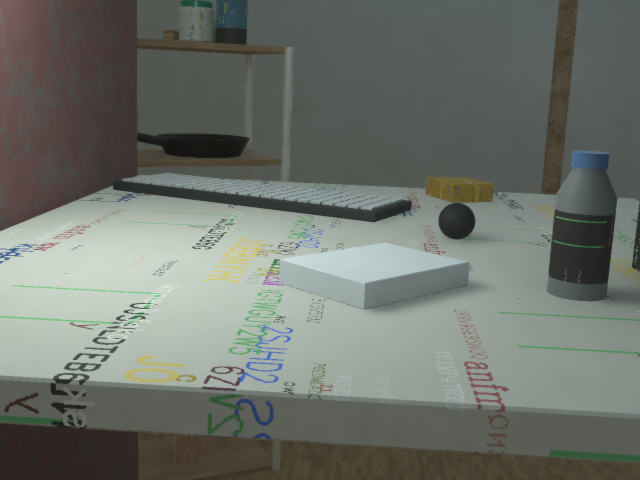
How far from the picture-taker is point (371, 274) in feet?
2.180

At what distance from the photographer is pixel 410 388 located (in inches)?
18.87

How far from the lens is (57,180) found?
1.065 m

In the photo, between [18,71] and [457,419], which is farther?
[18,71]

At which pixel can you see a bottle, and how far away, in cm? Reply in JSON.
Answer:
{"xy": [583, 230], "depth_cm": 68.4}

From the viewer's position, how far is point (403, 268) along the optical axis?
2.266 feet

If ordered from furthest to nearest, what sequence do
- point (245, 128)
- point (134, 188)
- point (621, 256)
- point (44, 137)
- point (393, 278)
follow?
point (245, 128)
point (134, 188)
point (44, 137)
point (621, 256)
point (393, 278)

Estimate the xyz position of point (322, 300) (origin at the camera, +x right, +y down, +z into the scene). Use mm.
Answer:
(2, 50, 663)

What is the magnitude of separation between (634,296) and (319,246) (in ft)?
1.065

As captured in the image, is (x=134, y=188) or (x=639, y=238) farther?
(x=134, y=188)

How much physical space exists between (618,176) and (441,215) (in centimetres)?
352.2

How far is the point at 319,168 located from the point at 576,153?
4.015 m

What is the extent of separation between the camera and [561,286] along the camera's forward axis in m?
0.701

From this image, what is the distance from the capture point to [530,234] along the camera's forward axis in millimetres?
1003

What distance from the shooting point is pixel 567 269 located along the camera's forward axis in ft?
2.281

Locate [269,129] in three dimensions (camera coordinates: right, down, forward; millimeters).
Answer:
(-296, -647, 4745)

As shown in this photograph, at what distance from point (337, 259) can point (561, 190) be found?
7.98 inches

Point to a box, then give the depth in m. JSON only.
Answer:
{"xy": [459, 189], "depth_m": 1.247}

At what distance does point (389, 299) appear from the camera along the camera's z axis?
2.162 feet
